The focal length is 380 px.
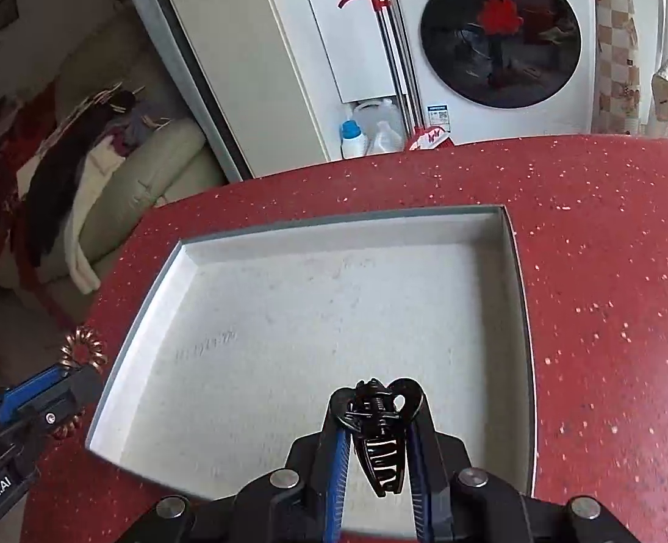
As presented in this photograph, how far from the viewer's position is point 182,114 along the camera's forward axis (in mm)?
1125

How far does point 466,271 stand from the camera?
0.833 feet

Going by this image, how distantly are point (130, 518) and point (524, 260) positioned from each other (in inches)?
13.83

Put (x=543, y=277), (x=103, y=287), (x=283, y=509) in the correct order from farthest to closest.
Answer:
(x=103, y=287) > (x=543, y=277) > (x=283, y=509)

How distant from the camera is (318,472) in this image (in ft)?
0.24

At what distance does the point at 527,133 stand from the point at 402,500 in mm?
1269

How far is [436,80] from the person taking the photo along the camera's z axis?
1.05 meters

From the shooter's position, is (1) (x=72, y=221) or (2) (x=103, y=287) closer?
(2) (x=103, y=287)

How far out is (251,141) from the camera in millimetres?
1061

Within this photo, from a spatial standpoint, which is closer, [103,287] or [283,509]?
[283,509]

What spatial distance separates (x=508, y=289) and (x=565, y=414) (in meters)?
0.09

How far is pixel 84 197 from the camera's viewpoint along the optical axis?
0.89 metres

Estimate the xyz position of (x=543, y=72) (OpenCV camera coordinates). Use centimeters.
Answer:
(62.2, -64.7, 91.9)

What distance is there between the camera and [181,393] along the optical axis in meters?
0.26

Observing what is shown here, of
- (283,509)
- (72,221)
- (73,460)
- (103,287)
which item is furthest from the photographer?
(72,221)

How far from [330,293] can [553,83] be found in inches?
44.65

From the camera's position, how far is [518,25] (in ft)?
2.74

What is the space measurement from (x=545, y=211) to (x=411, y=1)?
95.6cm

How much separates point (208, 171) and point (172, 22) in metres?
0.51

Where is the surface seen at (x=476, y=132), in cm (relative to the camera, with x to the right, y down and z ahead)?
(47.1, -48.8, 115.5)

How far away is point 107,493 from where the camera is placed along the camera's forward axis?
0.22 meters

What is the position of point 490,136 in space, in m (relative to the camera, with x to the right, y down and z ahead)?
(0.520, -0.477, 1.150)

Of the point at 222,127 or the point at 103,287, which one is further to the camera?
the point at 222,127
